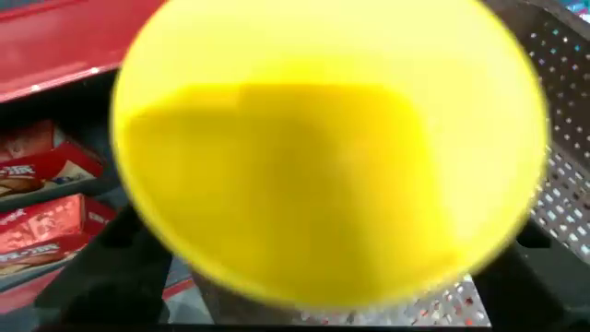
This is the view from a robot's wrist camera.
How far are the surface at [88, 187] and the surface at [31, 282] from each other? 6.1in.
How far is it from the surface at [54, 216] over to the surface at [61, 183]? 3.8in.
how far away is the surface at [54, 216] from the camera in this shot 16.3in.
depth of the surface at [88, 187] 19.9in.
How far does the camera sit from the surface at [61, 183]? 19.2in.
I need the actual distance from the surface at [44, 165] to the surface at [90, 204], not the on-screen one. 3.8in.
